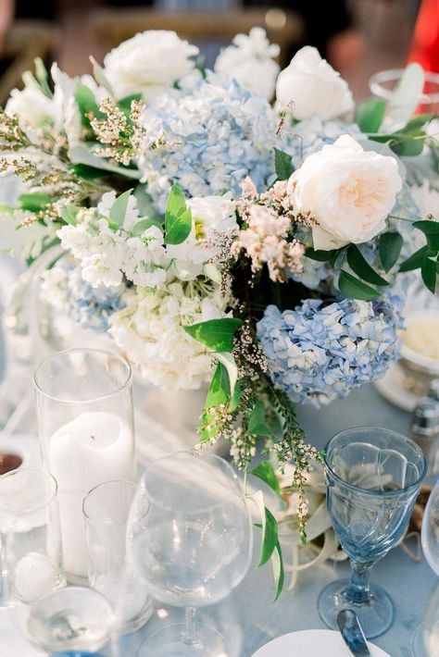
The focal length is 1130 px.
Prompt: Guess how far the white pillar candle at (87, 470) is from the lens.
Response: 96.6 cm

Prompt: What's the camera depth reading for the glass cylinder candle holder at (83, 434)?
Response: 96.4 cm

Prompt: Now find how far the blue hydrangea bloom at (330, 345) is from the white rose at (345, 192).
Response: 13.2 cm

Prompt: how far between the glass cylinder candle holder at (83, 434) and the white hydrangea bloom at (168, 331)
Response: 11.5 cm

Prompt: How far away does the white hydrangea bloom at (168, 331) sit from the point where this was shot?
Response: 98.7 cm

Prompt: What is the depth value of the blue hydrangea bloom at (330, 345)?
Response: 95.9 cm

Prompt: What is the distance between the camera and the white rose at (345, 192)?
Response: 91.5 cm

